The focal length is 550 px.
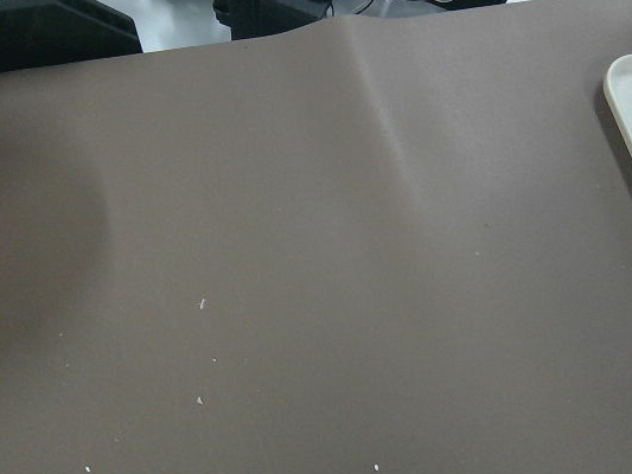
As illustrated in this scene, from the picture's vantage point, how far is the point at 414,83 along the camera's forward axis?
43.2 centimetres

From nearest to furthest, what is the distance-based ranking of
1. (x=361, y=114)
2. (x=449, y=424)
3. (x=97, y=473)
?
(x=97, y=473), (x=449, y=424), (x=361, y=114)

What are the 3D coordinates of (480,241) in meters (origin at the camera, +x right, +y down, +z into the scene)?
(0.117, 0.003, 0.388)

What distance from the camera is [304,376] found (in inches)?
13.53

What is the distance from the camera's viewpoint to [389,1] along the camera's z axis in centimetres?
59.0

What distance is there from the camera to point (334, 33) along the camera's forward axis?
0.439m

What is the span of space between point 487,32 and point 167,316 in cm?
34.1

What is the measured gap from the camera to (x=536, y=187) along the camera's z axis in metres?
0.407

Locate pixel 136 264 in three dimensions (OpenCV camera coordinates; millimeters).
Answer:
(-116, 18, 361)

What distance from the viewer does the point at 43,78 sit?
1.333 ft

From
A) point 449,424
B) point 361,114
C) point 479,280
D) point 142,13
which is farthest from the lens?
point 142,13

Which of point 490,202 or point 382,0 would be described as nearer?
point 490,202

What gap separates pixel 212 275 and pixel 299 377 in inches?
3.42

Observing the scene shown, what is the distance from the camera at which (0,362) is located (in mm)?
333

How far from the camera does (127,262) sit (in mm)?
361

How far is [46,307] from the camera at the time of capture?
1.137 ft

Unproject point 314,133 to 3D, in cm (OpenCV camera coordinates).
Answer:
(-0.1, -7.7, 40.8)

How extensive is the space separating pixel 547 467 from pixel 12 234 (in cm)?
37.0

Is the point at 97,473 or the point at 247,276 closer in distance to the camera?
the point at 97,473

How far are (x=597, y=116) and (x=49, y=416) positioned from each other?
445mm

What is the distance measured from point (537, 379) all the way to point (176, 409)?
23.0cm

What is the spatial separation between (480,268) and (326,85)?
0.179 meters

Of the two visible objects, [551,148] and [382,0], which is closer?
[551,148]
